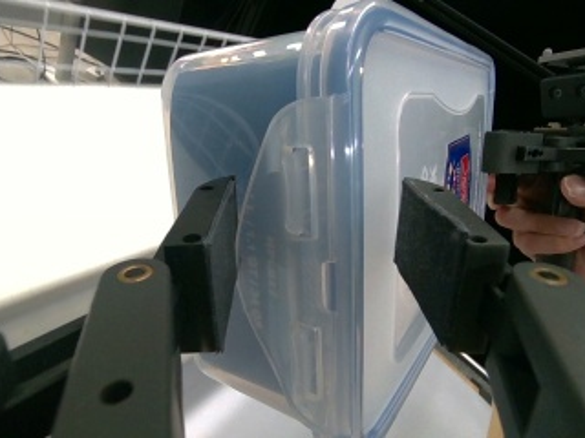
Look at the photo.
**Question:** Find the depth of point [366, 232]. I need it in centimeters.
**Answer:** 11.7 cm

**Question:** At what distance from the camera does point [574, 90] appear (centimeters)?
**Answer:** 25.8 cm

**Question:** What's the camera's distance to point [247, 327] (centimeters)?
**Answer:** 13.6 cm

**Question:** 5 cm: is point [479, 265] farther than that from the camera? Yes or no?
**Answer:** yes

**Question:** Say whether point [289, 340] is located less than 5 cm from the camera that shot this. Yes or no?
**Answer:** no

